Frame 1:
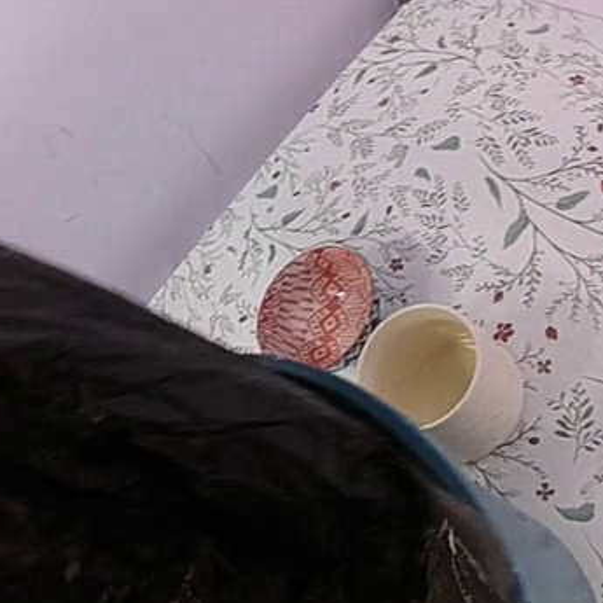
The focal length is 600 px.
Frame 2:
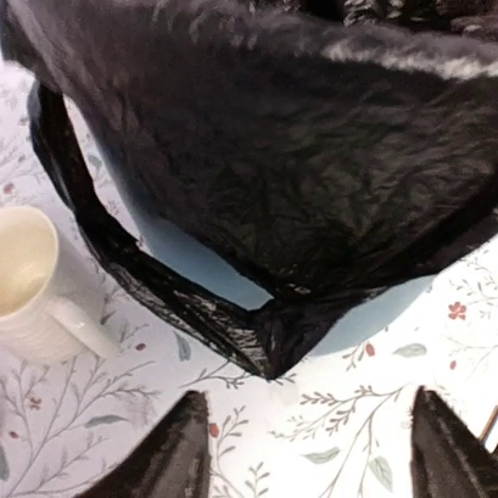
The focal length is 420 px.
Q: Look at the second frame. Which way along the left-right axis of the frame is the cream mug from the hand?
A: left
